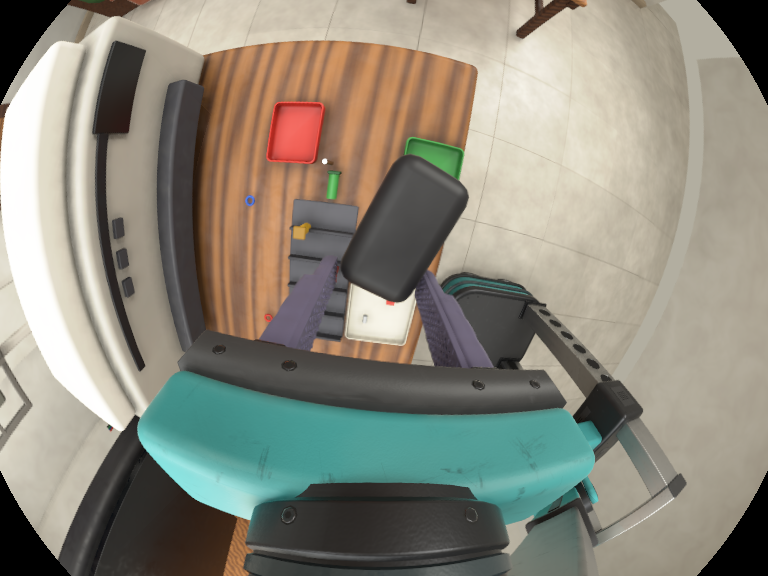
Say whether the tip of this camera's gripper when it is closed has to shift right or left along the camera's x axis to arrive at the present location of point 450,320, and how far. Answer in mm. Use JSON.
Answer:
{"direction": "right", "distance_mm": 41}

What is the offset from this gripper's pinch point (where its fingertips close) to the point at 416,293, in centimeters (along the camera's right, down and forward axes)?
(3.2, 1.4, 0.0)

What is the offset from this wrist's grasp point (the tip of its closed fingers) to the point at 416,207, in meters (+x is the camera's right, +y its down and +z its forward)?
(0.026, -0.043, -0.049)

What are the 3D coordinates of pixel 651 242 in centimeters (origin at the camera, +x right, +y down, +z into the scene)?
(217.1, -36.9, 123.8)

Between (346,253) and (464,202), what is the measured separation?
90 millimetres

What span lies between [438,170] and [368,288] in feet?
0.315

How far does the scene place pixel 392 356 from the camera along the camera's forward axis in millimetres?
574

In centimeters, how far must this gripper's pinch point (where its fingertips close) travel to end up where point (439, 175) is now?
9.4

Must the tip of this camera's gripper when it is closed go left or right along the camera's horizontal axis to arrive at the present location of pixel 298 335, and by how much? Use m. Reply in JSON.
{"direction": "left", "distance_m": 0.030}

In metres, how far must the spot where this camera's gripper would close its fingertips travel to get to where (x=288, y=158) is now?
0.327

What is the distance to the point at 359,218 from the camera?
44.4 centimetres

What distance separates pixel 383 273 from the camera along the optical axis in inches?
6.99

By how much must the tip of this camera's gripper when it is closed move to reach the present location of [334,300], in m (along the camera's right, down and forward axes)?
(-0.093, 0.034, 0.296)

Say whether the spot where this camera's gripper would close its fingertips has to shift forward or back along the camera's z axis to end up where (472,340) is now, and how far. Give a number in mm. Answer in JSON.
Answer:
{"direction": "back", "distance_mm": 90}

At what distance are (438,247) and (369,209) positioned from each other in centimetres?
5.4

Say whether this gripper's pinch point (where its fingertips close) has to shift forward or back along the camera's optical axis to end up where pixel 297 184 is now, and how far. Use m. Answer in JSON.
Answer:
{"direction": "forward", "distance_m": 0.206}

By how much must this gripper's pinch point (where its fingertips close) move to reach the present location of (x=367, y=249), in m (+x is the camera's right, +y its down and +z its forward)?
(-0.006, -0.016, -0.038)

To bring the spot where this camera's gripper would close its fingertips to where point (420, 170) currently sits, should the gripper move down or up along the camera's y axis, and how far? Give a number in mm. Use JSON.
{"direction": "up", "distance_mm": 65}

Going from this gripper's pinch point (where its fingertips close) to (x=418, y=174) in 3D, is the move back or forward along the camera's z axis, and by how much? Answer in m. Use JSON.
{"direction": "back", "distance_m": 0.058}

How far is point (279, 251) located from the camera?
465 mm
